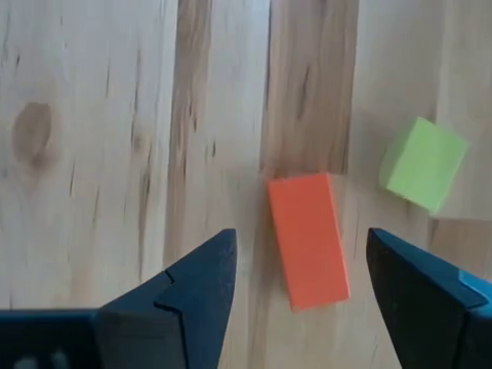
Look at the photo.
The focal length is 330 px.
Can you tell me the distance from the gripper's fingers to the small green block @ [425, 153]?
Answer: That's about 7.8 centimeters.
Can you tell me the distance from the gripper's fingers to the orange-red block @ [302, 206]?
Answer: That's about 4.2 centimeters.
